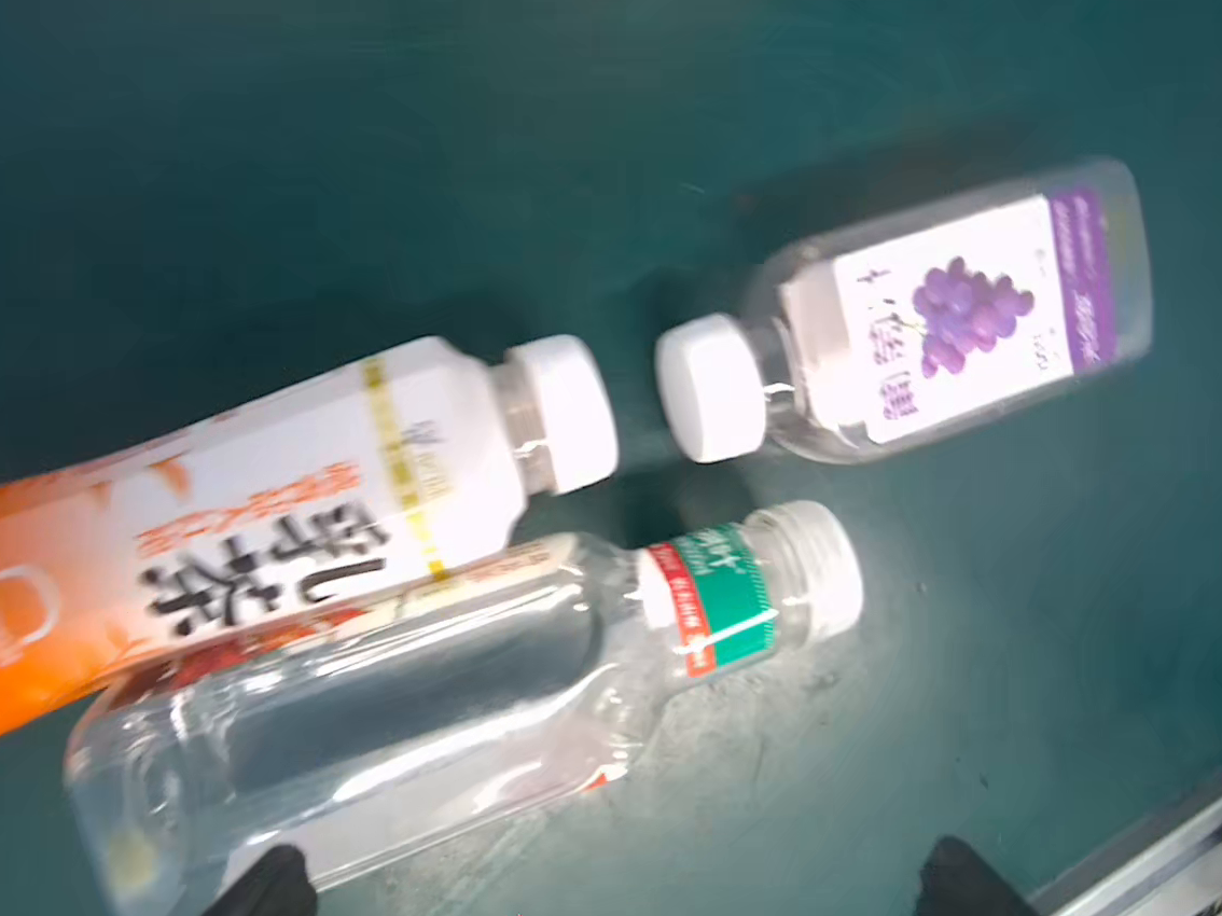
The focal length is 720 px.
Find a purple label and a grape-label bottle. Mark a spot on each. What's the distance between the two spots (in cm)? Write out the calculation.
Purple label: at (1074, 207), depth ≈ 22.4 cm
Grape-label bottle: at (924, 319), depth ≈ 21.6 cm
Offset across the image ≈ 6.1 cm
Depth offset = 22.4 − 21.6 = 0.8 cm
Distance = √(offset across the image² + depth offset²) = √(6.1² + 0.8²) = 6.2 cm
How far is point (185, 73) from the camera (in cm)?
20.3
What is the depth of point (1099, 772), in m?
0.30
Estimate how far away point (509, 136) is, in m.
0.22
